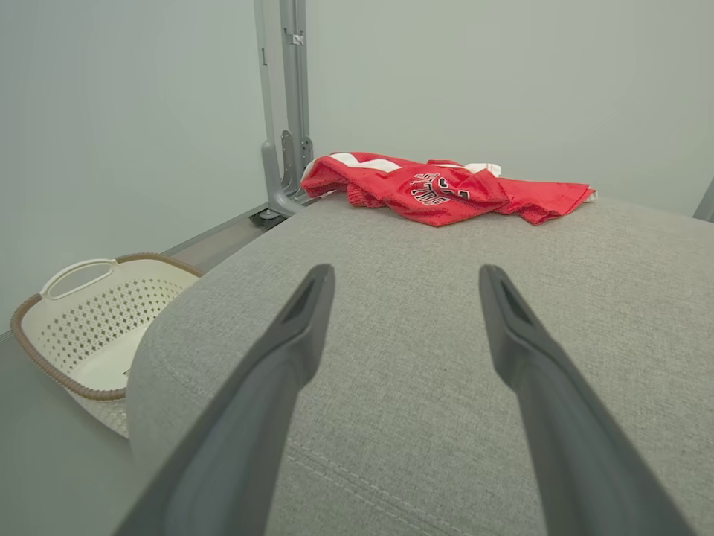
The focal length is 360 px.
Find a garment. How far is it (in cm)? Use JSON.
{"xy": [439, 192], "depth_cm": 39.7}
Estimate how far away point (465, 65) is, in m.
0.786
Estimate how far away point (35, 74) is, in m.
0.510
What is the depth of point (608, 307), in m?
0.286
